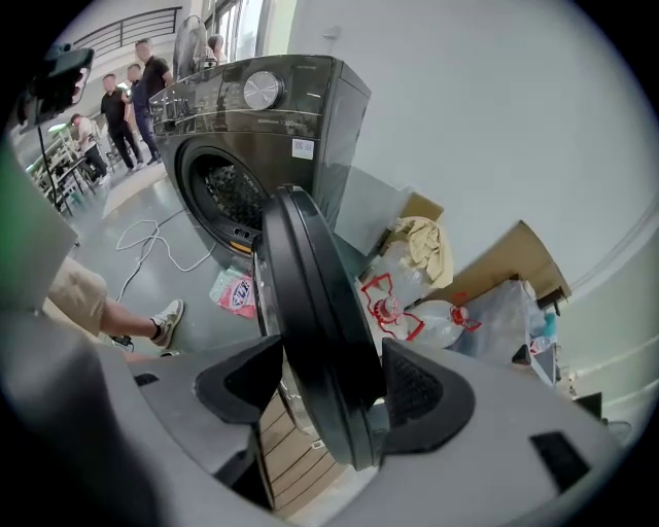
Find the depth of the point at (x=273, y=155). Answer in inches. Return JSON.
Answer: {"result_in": 10.0}
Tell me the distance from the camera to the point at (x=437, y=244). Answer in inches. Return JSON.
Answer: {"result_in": 20.9}
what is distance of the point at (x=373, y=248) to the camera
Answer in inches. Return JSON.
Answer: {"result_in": 41.2}
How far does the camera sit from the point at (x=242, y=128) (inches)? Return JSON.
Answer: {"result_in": 8.3}
